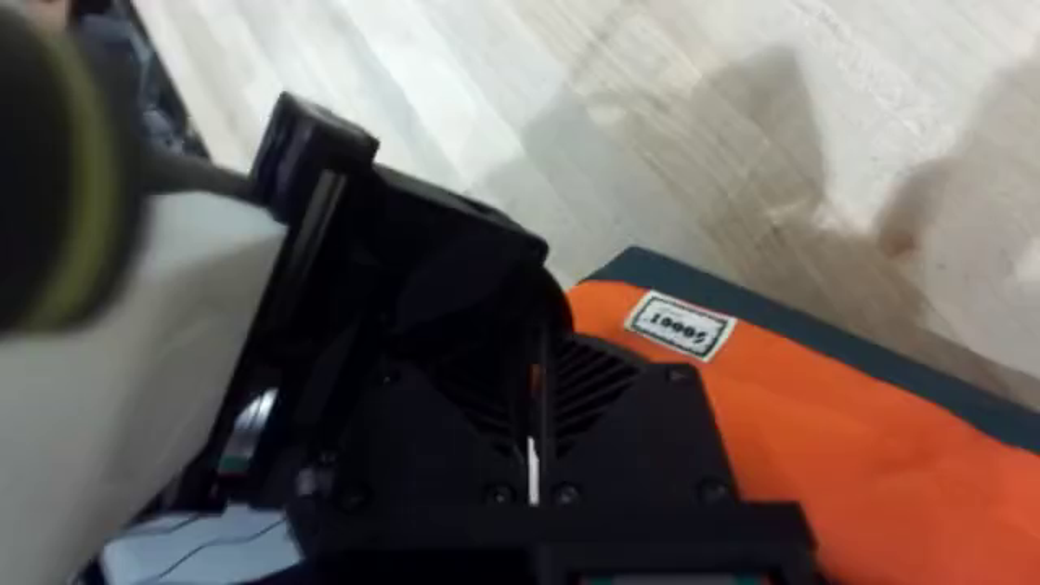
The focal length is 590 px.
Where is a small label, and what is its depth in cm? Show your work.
Location: (680, 325)
Edge pixels: (636, 308), (724, 341)
Apparent size = √((724 − 636)² + (341 − 308)²) = 94 px
Physical size ≈ 3.5 cm
Distance = focal length × physical size ÷ apparent size = 590 × 3.5 ÷ 94 = 22.0 cm
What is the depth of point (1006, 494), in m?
0.159
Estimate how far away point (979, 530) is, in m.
0.153
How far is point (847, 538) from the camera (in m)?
0.157
